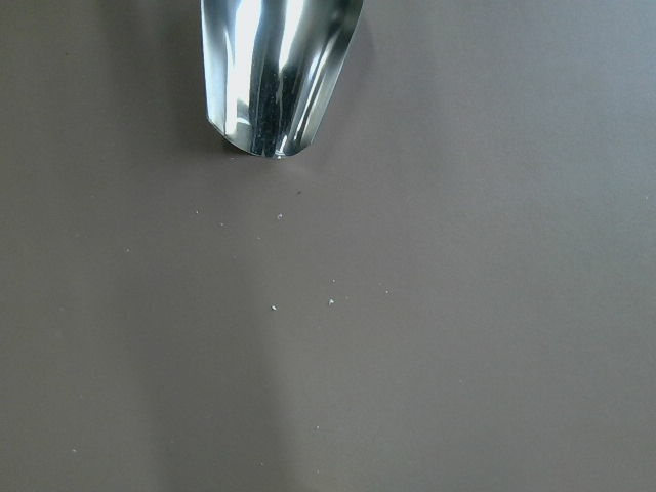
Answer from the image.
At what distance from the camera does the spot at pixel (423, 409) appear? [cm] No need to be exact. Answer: 33
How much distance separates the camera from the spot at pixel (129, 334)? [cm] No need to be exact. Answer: 33
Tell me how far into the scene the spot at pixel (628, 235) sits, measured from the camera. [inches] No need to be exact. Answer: 13
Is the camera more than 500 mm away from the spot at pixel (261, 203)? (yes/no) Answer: No.
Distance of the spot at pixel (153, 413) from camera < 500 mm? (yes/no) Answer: Yes.
